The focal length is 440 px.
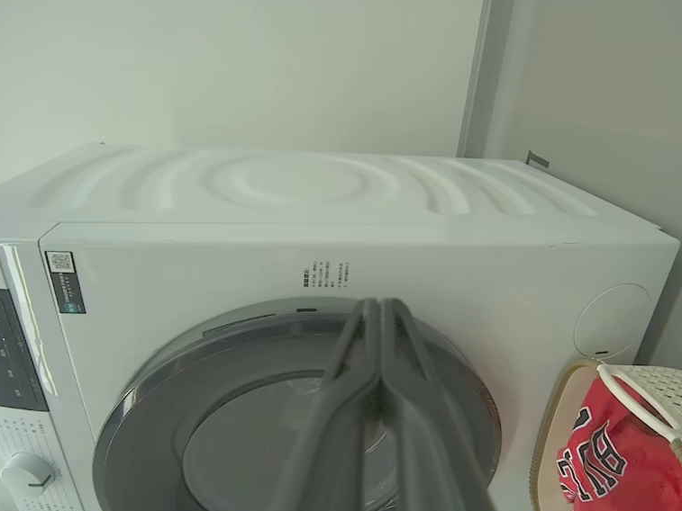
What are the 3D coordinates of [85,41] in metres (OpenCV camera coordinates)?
(-0.418, -0.350, 0.743)

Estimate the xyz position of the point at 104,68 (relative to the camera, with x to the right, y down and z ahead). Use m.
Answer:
(-0.395, -0.312, 0.761)

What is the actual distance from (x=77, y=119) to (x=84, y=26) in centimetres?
15.1

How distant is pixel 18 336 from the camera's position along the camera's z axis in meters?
0.354

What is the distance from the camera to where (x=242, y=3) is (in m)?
0.754

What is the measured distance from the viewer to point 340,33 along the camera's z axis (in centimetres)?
77.5

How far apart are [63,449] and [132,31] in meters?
0.648

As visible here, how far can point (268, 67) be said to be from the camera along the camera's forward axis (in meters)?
0.796

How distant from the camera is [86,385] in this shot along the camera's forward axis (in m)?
0.365

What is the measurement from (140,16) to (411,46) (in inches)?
17.82

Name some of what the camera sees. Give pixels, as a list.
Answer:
- door (149,417)

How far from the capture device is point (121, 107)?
78.8 cm

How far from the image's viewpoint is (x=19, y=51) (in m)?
0.743

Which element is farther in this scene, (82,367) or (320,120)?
(320,120)

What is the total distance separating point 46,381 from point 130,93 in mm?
573

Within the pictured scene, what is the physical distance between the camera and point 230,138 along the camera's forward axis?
83.5 centimetres
